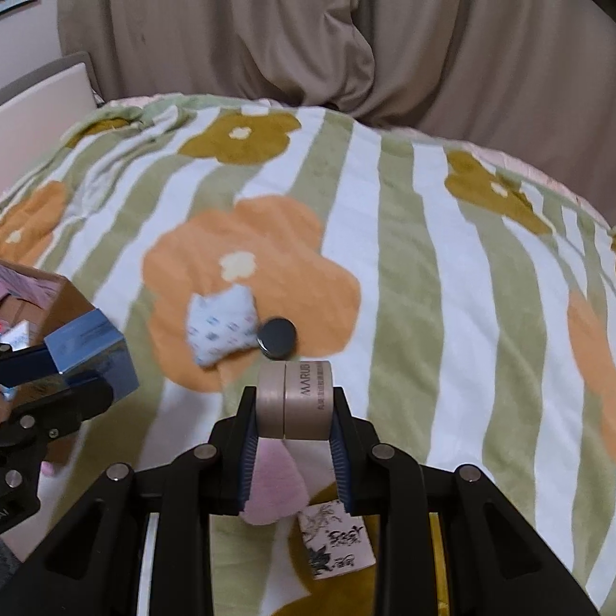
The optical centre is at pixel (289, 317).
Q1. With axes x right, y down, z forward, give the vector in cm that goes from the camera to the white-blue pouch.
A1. -5.7, 0.5, 24.9

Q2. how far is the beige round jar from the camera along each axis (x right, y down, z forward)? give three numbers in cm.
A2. 0.2, 2.8, 10.4

